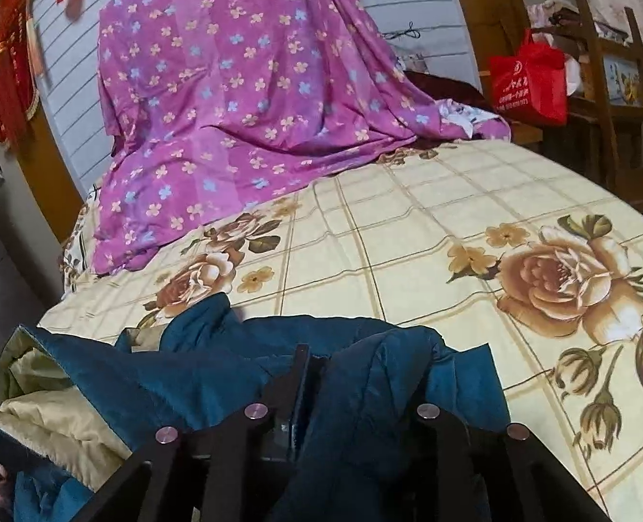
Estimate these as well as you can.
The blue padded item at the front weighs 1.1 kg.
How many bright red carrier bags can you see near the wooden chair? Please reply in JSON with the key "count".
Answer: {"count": 1}
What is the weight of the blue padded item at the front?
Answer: The blue padded item weighs 1.1 kg.
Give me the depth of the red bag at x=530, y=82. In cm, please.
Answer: 64.4 cm
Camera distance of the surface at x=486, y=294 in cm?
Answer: 24.2 cm
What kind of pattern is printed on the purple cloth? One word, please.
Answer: Floral
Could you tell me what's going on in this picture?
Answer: A dark gripper is at a padded blue garment with a beige lining on a bed, with a purple cloth lying further back and a bag and wooden chair in the background.
